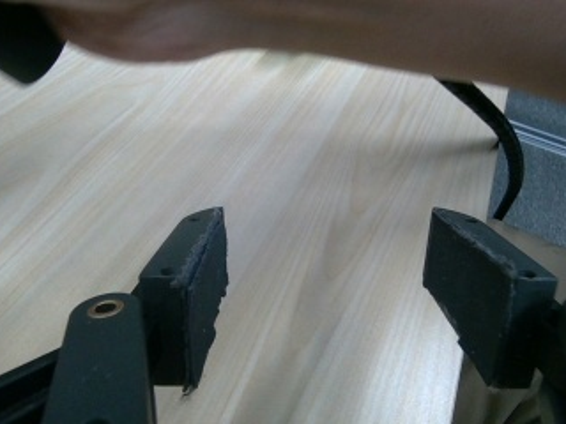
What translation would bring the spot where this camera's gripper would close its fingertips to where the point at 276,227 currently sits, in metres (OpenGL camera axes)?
(-0.016, 0.000, -0.089)

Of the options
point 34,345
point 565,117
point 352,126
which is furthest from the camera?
point 565,117

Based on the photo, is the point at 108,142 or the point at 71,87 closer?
the point at 108,142

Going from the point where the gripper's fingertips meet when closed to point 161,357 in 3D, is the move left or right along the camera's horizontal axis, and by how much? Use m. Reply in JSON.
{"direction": "left", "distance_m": 0.036}

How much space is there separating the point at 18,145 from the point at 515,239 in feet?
1.12

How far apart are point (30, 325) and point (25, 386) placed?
0.12 metres

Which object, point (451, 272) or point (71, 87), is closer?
point (451, 272)

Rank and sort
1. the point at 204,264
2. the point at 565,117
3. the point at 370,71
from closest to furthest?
the point at 204,264 → the point at 370,71 → the point at 565,117

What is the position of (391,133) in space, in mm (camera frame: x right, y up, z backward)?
(72, 52, -251)

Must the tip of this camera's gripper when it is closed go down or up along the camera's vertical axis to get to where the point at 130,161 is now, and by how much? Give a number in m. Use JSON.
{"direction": "up", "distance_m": 0.037}

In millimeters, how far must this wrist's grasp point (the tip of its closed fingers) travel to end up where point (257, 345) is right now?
76

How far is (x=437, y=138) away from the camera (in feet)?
0.82

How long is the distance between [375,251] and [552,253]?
18.5cm

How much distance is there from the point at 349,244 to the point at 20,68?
153 millimetres

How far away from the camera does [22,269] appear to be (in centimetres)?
18.1

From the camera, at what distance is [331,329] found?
0.17 m

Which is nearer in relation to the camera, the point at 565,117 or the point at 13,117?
the point at 13,117

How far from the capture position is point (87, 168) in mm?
218

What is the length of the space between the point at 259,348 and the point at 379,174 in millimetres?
124

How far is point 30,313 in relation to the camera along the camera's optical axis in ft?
0.55

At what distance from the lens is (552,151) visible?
1194 mm

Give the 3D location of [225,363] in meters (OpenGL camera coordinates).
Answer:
(-0.024, -0.063, -0.161)

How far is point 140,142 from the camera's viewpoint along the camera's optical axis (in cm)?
23.3

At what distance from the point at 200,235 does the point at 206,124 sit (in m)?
0.17

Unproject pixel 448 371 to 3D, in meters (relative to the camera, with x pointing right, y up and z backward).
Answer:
(0.071, -0.069, -0.163)

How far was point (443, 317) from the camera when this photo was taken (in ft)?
0.58

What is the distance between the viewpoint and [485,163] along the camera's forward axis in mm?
239
